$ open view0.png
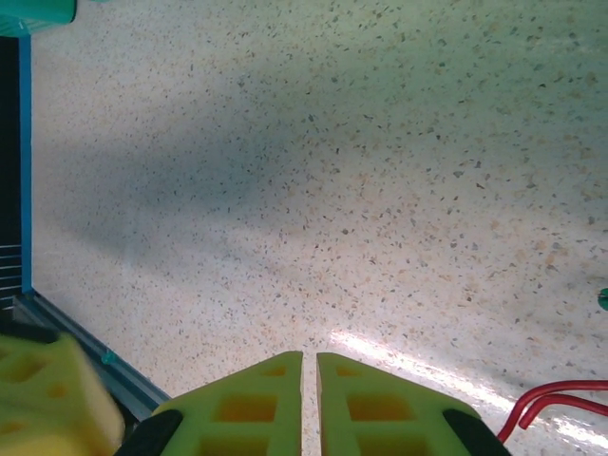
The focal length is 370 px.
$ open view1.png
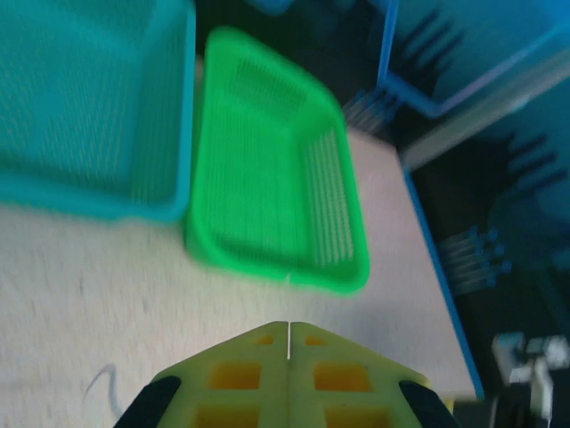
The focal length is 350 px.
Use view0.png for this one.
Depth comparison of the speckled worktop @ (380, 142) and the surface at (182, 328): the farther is the surface at (182, 328).
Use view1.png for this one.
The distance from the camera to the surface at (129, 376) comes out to thirty-three centimetres.
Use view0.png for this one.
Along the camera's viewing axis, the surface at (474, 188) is eighteen centimetres out.
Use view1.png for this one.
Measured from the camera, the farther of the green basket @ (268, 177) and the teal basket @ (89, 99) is the green basket.
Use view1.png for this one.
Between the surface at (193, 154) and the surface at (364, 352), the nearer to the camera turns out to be the surface at (364, 352).
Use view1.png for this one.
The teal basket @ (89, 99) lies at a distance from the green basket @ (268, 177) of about twenty-seven centimetres.
